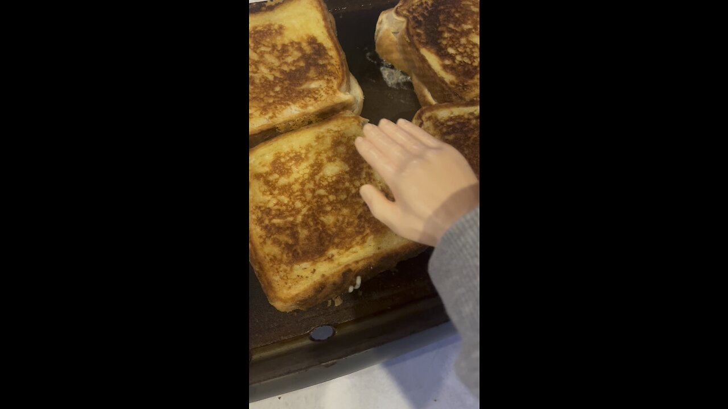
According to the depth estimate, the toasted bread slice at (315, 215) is 0.337 m from the camera.
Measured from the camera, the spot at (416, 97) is 0.400 m away.
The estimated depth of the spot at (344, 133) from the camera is 0.352 m.
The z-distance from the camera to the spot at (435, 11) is 0.384 m.
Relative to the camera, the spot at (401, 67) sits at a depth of 0.402 m.
